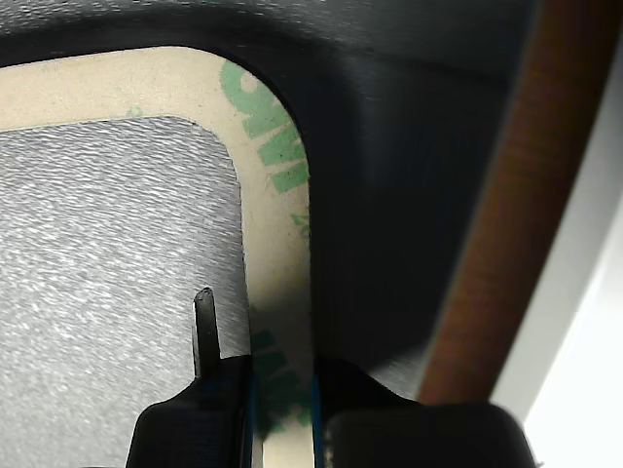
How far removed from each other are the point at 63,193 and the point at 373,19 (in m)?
0.06

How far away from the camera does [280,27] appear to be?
10.2 centimetres

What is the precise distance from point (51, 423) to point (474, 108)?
0.373 ft

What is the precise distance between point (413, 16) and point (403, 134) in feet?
0.07

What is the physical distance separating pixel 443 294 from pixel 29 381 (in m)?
0.09

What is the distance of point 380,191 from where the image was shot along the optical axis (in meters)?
0.12

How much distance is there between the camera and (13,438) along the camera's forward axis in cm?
14.1

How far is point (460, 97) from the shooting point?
10.9cm

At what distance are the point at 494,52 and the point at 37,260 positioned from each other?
92mm

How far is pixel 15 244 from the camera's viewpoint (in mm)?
117

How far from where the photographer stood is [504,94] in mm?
109

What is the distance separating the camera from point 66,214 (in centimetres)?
11.5

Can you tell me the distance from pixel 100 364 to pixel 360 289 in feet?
0.18

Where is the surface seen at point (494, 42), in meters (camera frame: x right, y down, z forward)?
(0.029, -0.035, 0.105)

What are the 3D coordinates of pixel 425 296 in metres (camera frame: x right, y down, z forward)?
(0.020, 0.009, 0.128)

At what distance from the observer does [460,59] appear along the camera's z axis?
10.6 centimetres

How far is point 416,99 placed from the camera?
0.358 feet

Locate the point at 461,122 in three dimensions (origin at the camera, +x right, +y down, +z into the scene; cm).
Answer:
(2.4, -2.2, 11.1)
